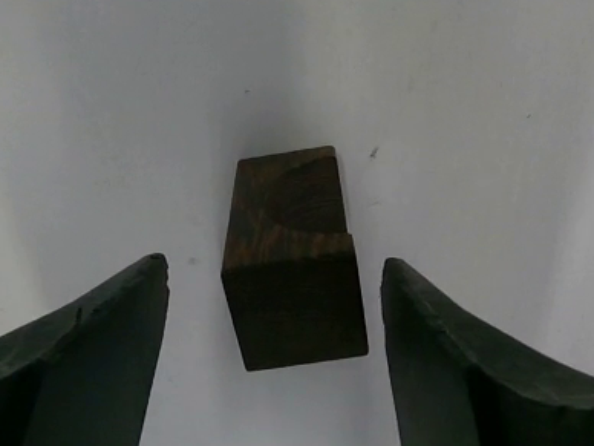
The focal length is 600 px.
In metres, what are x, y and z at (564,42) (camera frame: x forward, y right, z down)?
(0.166, 0.075, -0.051)

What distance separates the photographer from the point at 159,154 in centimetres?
18.1

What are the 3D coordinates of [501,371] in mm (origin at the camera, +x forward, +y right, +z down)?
(80, 27, 19)

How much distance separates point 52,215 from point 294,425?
122 mm

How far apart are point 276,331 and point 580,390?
0.255 feet

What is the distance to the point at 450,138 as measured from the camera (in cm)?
18.0

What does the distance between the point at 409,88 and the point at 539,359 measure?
0.340ft

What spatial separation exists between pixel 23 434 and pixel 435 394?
2.21 inches

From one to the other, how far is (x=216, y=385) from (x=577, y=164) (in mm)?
147

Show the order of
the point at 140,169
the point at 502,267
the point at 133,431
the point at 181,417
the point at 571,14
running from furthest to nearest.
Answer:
the point at 181,417 → the point at 502,267 → the point at 140,169 → the point at 571,14 → the point at 133,431

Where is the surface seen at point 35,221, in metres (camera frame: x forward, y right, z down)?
(0.191, -0.083, -0.001)

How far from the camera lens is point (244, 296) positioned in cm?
13.4

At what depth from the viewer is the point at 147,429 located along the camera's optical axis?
0.239 m

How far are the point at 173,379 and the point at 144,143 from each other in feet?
0.309

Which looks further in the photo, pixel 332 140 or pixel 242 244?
pixel 332 140

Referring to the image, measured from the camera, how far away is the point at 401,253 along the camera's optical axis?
0.200 metres

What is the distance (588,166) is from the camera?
185 mm

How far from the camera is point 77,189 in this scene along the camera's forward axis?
18.6 centimetres

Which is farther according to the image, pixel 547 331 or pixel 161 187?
pixel 547 331

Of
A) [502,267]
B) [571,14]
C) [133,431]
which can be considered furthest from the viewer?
[502,267]

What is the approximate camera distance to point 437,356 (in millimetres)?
91

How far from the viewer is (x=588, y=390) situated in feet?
0.235

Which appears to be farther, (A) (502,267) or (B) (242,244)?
(A) (502,267)
